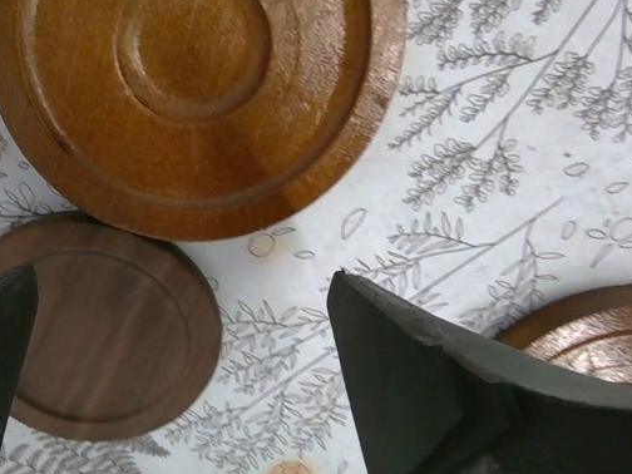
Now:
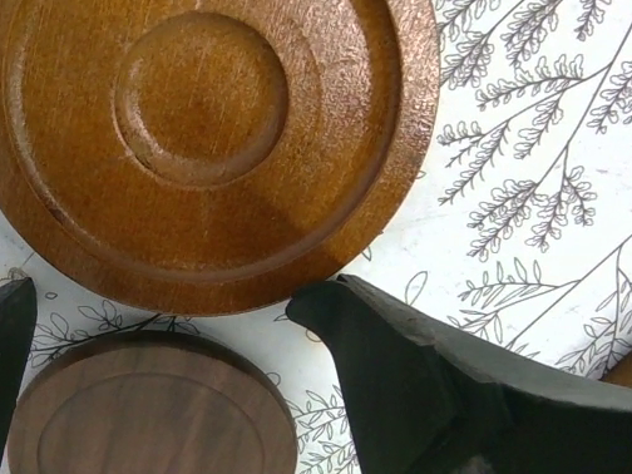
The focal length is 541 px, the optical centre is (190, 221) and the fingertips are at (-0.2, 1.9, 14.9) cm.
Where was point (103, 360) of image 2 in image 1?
[61, 233]
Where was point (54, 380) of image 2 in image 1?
[12, 243]
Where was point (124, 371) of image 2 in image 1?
[78, 247]
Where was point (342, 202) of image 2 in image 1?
[317, 140]
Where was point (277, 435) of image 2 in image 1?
[204, 336]
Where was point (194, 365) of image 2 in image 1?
[143, 253]
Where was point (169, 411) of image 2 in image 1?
[112, 295]
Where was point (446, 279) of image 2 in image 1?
[381, 220]
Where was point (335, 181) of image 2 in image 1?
[311, 121]
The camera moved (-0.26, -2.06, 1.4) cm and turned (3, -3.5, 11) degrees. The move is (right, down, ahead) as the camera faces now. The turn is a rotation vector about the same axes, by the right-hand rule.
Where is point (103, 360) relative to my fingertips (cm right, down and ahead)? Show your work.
Same point in image 1: (61, 233)
Lens distortion: small
Corrected for the turn = (61, 233) rotated by (-3, 3.5, -11) degrees = (102, 282)
Parallax in y = 282 − 360 = -78 px
Pixels from centre = 282 − 221 = 61 px
Depth = (focal length × move down − pixels from centre × move ahead) ÷ parallax = (541 × (-2.06) − 61 × 1.4) ÷ (-78) = (-1114.46 − 85.4) ÷ (-78) = -1199.86 ÷ (-78) = 15.4 cm
Right of the camera = (x − centre x) × depth ÷ focal length = (103 − 190) × 15.4 ÷ 541 = -2.5 cm
Down from the camera = (y − centre y) × depth ÷ focal length = (360 − 221) × 15.4 ÷ 541 = 4.0 cm
Offset = (right, down, depth) − fingertips = (-2.5, 4.0, 15.4) − (-0.2, 1.9, 14.9) = (-2.3, 2.1, 0.5) cm
Between the fingers? maybe
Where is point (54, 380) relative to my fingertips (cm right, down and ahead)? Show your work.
Same point in image 1: (12, 243)
Lens distortion: small
Corrected for the turn = (12, 243) rotated by (-3, 3.5, -11) degrees = (57, 301)
Parallax in y = 301 − 380 = -79 px
Pixels from centre = 301 − 221 = 80 px
Depth = (focal length × move down − pixels from centre × move ahead) ÷ parallax = (541 × (-2.06) − 80 × 1.4) ÷ (-79) = (-1114.46 − 112) ÷ (-79) = -1226.46 ÷ (-79) = 15.5 cm
Right of the camera = (x − centre x) × depth ÷ focal length = (54 − 190) × 15.5 ÷ 541 = -3.9 cm
Down from the camera = (y − centre y) × depth ÷ focal length = (380 − 221) × 15.5 ÷ 541 = 4.6 cm
Offset = (right, down, depth) − fingertips = (-3.9, 4.6, 15.5) − (-0.2, 1.9, 14.9) = (-3.7, 2.7, 0.6) cm
Between the fingers? no
